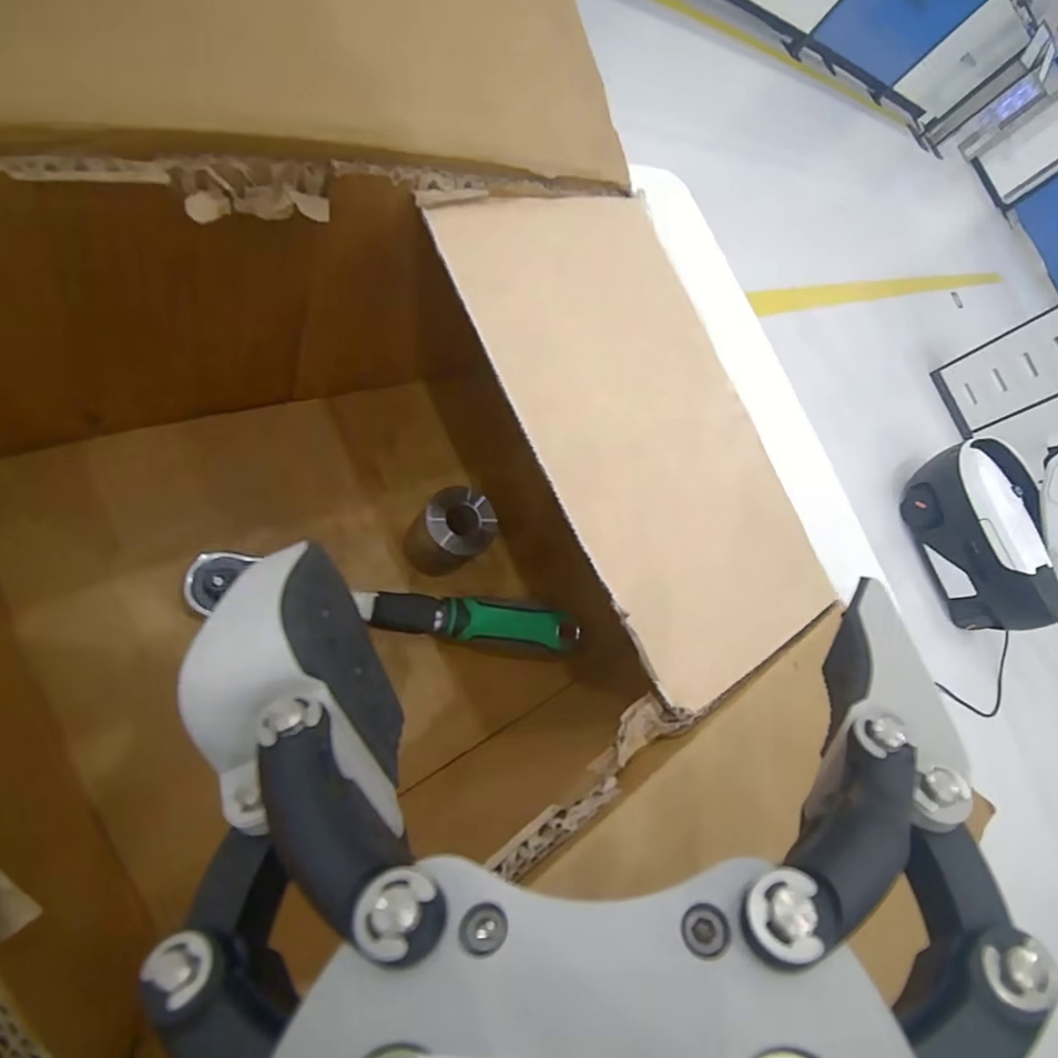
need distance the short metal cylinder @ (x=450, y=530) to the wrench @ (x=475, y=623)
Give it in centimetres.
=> 5.6
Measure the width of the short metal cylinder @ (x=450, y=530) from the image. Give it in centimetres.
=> 3.8
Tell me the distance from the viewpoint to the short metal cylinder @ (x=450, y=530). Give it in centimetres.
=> 27.4
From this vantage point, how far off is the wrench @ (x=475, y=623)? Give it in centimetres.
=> 29.5
